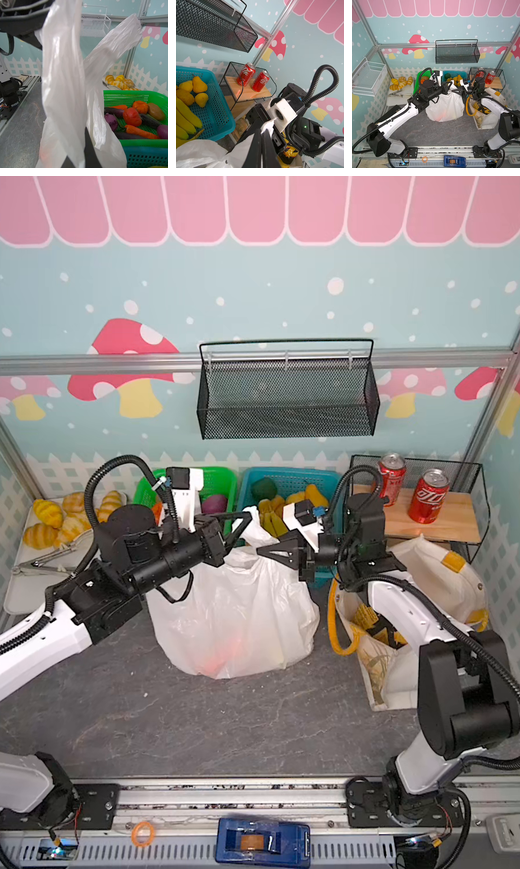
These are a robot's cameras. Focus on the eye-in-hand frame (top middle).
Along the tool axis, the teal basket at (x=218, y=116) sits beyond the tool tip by 27.2 centimeters.
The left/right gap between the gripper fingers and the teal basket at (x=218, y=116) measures 20.1 centimeters left.
